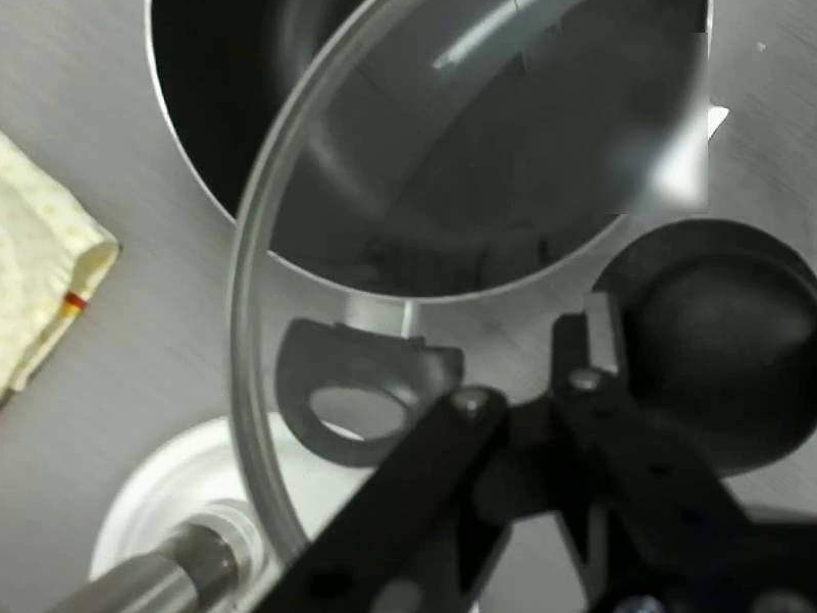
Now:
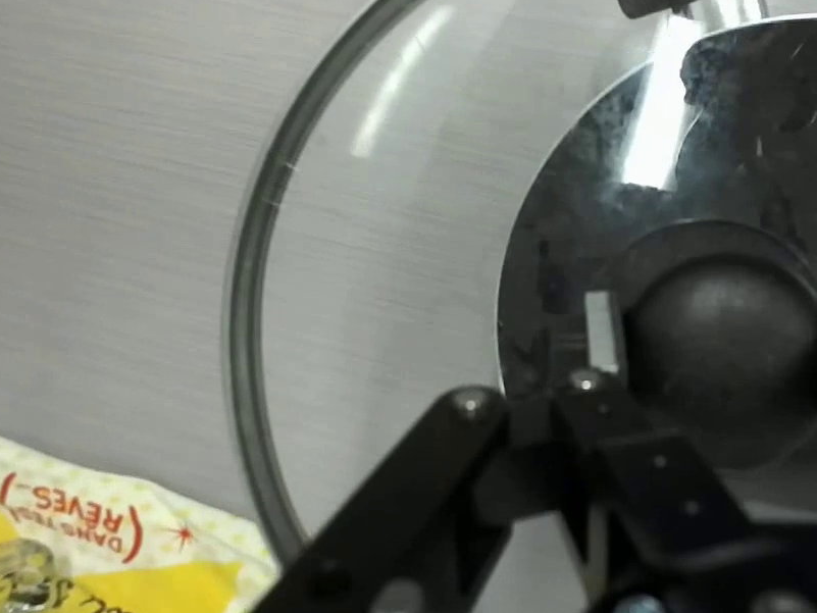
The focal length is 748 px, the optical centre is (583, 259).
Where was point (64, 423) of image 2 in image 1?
out of view
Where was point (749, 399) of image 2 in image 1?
moved
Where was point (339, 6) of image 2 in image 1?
out of view
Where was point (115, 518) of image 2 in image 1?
out of view
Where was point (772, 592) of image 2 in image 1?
on the gripper
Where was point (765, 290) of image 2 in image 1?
moved
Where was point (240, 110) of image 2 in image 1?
out of view
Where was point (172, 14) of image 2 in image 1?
out of view
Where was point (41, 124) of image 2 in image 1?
out of view
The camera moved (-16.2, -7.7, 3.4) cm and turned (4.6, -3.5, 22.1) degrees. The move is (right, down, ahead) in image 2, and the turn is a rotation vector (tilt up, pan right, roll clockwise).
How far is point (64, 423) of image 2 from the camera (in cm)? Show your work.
In image 1: out of view, so can't triangulate
Estimated depth ≈ 47.9 cm
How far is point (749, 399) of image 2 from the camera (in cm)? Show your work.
In image 1: it moved, so can't triangulate
Estimated depth ≈ 15.4 cm
